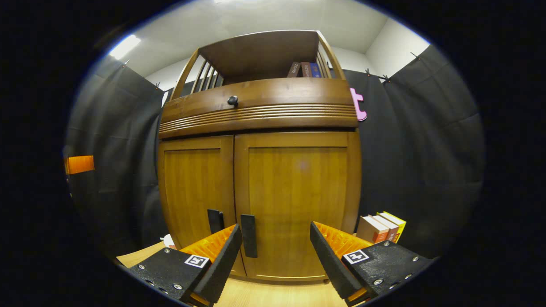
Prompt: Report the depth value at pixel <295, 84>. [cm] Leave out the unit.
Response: 31

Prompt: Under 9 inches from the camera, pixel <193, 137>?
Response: no

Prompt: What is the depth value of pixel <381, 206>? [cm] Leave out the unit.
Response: 70

